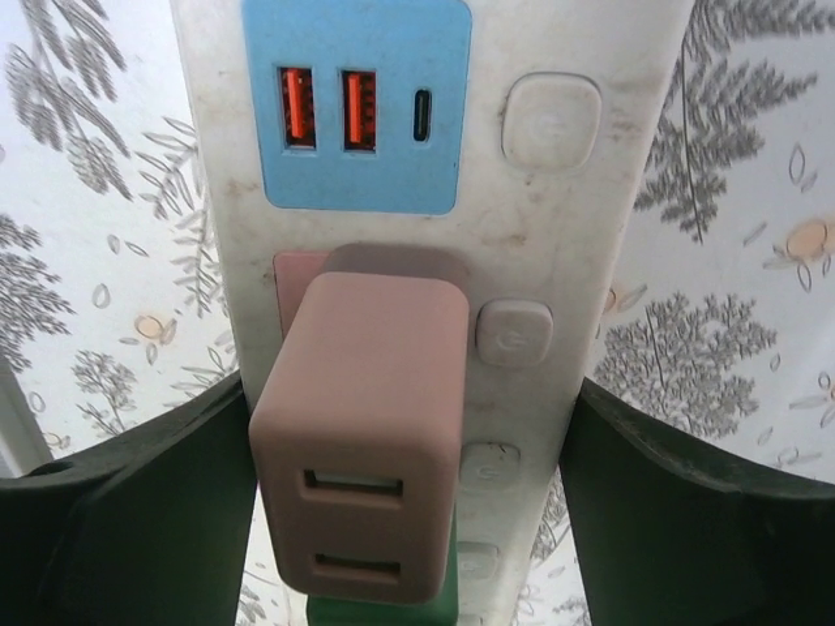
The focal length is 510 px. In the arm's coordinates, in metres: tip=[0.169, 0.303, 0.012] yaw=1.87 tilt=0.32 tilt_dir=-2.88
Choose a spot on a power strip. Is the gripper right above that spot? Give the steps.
Power strip: pixel (512, 172)
Spot straight below the gripper: (414, 376)
Gap right in the image ~ 0.015 m
Gap up in the image ~ 0.070 m
Image right, in the arm's axes = (cos(yaw), sin(yaw)) = (cos(1.87), sin(1.87)) = (-0.295, 0.956)
Image up, in the arm's axes = (-sin(yaw), cos(yaw)) = (-0.956, -0.295)
Move = gap right * image right + gap up * image up = 0.015 * (-0.295, 0.956) + 0.070 * (-0.956, -0.295) = (-0.071, -0.006) m
Target = tip + move = (0.169, 0.303) + (-0.071, -0.006) = (0.098, 0.297) m
Distance to move = sqrt((-0.071)**2 + (-0.006)**2) = 0.071 m
Lined up (within 0.02 m)? 0.071 >= 0.02, so no
